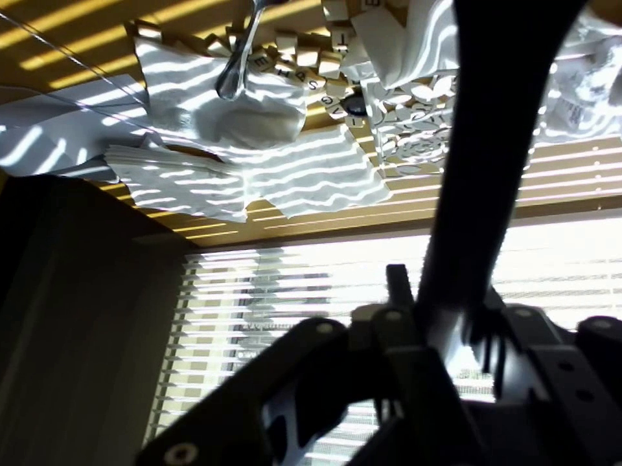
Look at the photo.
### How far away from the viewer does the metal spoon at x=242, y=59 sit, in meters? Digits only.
0.439

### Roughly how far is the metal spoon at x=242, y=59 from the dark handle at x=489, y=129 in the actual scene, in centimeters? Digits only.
38.5

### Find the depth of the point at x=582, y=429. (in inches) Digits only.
2.9

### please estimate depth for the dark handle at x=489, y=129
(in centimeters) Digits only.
9.3

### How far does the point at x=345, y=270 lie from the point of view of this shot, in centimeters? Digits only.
77.5

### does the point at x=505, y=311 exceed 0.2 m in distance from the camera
No.

